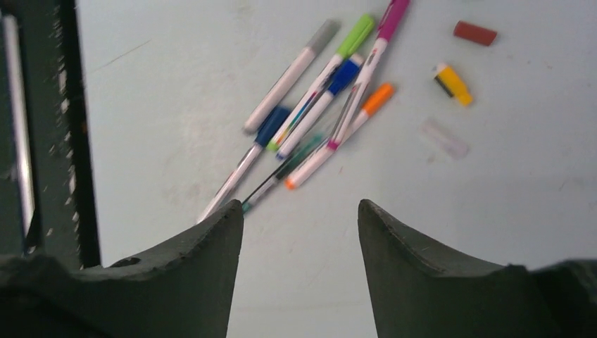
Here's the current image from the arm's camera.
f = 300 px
Q: In a NumPy image array indexed as img[row, col] with row 0 at the top, is the row index of the orange cap at (380, 96) smaller than that of the pink cap at (388, 24)?
A: no
Q: Would at least one of these be false in the camera view: 'the orange cap at (380, 96) is left of the gripper', 'the gripper is right of the orange cap at (380, 96)'?
A: yes
Q: A scanner reads this picture one horizontal line at a time, beginning with the bottom line. Which of the pink cap at (388, 24) or the orange cap at (380, 96) does it reach first?
A: the orange cap
